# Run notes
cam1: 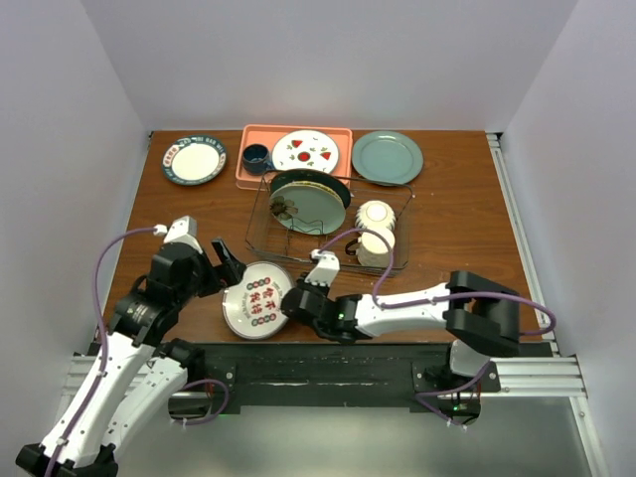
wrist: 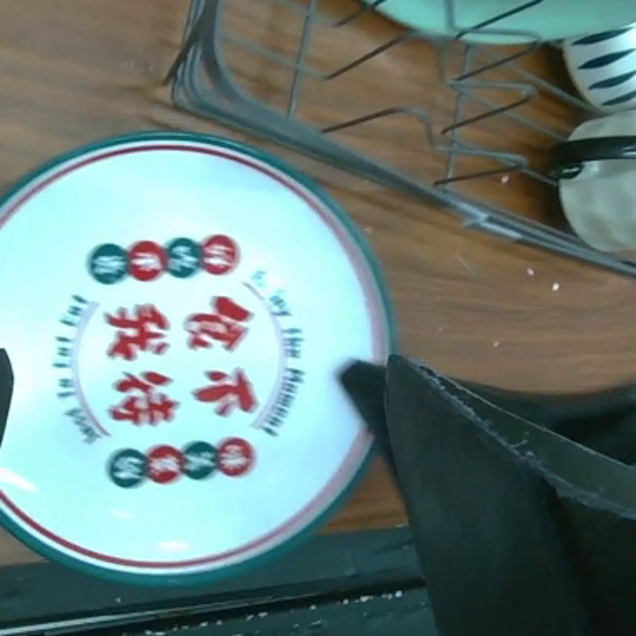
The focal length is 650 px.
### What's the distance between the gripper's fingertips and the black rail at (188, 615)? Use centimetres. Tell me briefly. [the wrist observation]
Approximately 23.7cm.

